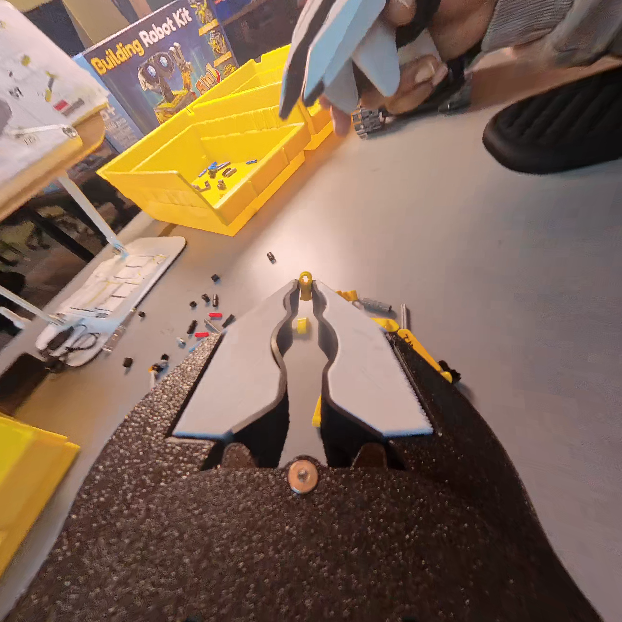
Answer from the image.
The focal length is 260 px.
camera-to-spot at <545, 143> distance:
0.232 m
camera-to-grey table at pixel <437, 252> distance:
0.228 m
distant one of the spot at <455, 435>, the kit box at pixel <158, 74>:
the kit box at pixel <158, 74>
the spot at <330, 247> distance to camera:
0.283 m
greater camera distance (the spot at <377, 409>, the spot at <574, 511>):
the spot at <574, 511>
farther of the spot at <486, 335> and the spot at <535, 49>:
the spot at <535, 49>
